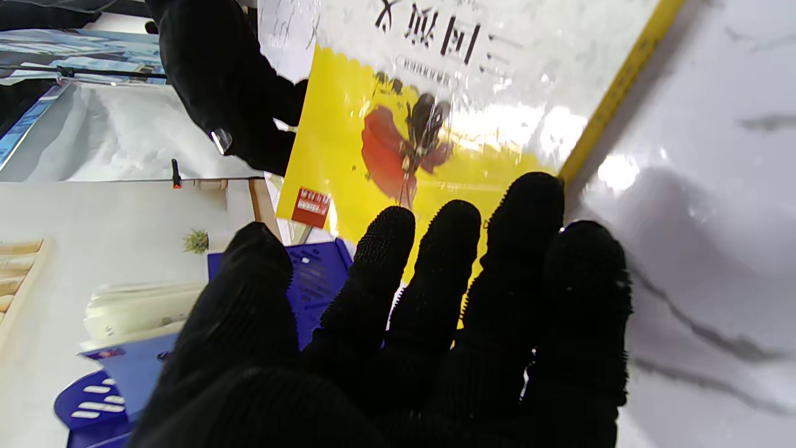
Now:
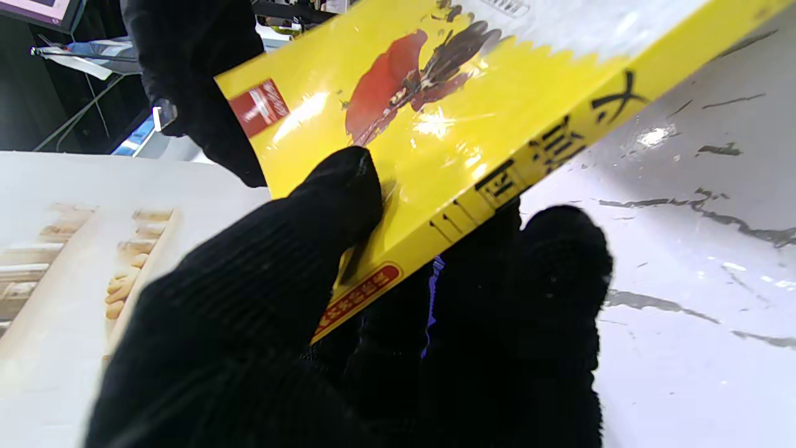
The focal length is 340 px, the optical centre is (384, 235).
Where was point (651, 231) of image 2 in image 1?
hidden
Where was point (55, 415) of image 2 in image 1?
out of view
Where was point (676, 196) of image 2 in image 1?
hidden
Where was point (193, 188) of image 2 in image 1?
[66, 212]
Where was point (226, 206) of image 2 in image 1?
[109, 229]
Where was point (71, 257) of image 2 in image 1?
out of view
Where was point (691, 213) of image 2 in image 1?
hidden
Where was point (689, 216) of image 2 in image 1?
hidden
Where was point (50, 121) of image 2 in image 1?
out of view
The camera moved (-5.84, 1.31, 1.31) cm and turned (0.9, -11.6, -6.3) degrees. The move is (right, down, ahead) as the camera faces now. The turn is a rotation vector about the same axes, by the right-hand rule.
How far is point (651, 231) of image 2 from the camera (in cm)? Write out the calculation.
Match in image 1: hidden, so can't triangulate
Estimated depth: about 16.2 cm
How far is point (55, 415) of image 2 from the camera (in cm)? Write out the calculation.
Match in image 1: out of view, so can't triangulate
Estimated depth: about 53.8 cm
